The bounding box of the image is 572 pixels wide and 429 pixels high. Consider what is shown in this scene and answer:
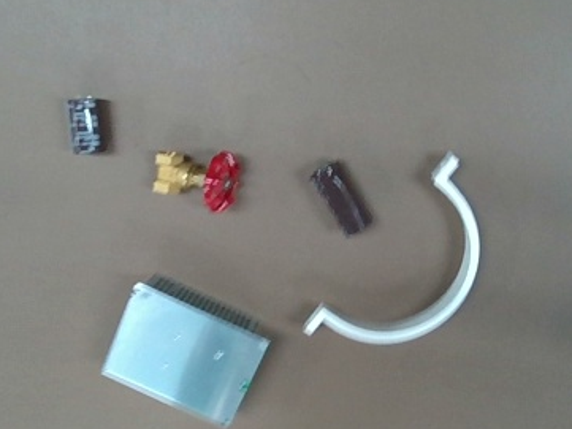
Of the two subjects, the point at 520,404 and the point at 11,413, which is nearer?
the point at 520,404

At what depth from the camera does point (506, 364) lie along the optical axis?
56.7 centimetres

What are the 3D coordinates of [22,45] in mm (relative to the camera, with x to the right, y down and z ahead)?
(-231, -148, 540)

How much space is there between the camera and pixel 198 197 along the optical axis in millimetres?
557

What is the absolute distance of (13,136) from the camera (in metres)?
0.558

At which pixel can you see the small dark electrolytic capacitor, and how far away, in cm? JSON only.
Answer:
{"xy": [86, 127], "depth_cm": 52.9}

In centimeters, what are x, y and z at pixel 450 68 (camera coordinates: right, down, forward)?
(13.5, -12.0, 51.8)

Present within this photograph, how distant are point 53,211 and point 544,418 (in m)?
0.503

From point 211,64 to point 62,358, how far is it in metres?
0.324

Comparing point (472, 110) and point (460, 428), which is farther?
point (460, 428)

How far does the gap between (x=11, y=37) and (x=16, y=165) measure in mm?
113

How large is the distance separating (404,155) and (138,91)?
0.238m

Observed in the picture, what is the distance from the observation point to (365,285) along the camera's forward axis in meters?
0.562

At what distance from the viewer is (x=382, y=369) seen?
1.894 ft

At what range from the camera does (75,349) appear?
0.598 meters

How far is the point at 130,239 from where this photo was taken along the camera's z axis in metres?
0.570

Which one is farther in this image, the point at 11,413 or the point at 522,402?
the point at 11,413

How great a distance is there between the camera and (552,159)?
0.527m
